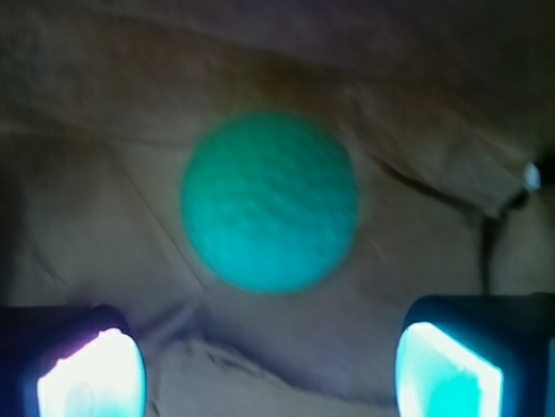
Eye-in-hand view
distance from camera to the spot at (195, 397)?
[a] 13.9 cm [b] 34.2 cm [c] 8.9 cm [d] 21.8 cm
c
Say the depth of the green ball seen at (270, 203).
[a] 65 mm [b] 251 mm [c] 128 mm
a
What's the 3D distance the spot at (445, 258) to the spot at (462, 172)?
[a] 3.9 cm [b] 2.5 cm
b
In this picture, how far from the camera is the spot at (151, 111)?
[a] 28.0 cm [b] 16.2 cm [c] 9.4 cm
c
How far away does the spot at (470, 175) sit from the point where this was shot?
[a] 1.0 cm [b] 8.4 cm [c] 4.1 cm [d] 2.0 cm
b
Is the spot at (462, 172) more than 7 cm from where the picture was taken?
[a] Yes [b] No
a
